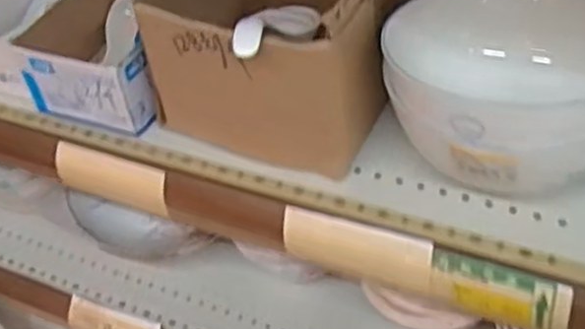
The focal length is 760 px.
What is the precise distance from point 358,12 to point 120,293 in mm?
450

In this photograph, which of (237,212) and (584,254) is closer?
(584,254)

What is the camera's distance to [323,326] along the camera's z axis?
0.723 meters

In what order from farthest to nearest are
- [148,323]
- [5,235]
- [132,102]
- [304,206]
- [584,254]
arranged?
1. [5,235]
2. [148,323]
3. [132,102]
4. [304,206]
5. [584,254]

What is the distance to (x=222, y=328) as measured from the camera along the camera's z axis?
73.8 cm

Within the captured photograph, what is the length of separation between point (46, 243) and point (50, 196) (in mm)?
51

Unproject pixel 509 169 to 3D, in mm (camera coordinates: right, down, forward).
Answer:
(122, 3, 429)

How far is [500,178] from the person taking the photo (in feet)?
1.425

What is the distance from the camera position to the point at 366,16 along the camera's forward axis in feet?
1.541

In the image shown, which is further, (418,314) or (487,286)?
(418,314)

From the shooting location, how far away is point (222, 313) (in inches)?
29.40

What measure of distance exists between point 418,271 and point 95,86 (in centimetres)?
26.6

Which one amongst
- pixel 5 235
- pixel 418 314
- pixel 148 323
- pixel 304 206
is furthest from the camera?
pixel 5 235

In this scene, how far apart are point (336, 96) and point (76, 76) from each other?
8.27 inches

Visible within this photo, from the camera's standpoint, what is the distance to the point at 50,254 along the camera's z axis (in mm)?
822

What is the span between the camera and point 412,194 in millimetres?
505

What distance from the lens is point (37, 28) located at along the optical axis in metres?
0.609

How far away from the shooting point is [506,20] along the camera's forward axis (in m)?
0.485

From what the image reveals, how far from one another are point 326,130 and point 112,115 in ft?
0.562

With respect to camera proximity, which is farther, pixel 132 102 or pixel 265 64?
pixel 132 102

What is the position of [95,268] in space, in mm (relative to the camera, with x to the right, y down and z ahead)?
(-206, 108, 807)

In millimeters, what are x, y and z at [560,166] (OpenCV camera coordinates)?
(151, 1, 431)

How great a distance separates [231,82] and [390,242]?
5.64 inches
